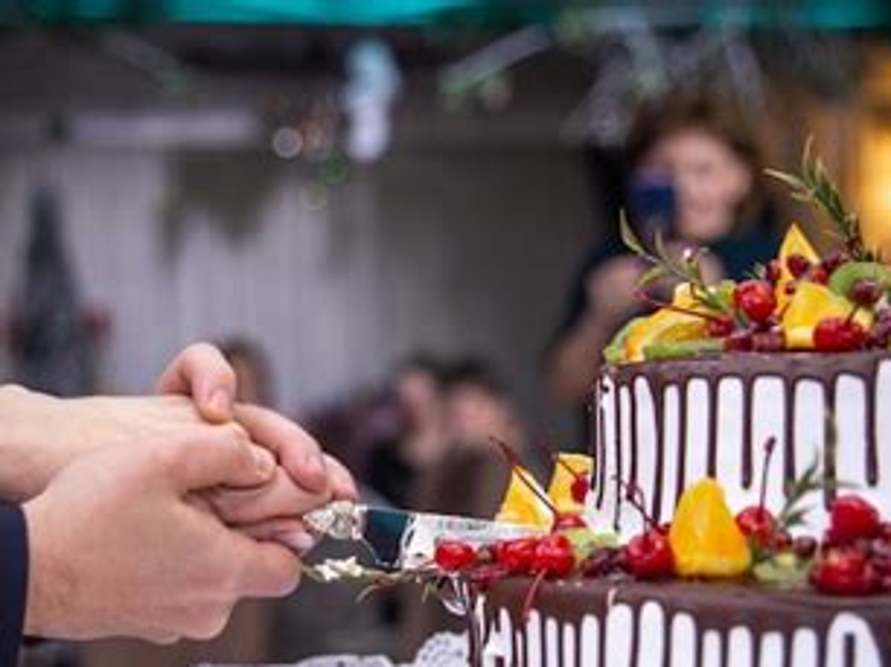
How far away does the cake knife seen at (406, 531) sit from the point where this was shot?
It's 1.108 m away.
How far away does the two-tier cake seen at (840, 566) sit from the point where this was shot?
It's 0.933 m away.
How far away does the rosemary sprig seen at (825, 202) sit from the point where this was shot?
It's 1.047 m away.
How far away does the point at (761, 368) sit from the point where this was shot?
It's 1.002 m away.
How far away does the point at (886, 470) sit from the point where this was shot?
It's 0.993 m away.
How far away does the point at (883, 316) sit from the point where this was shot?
It's 1.003 m away.
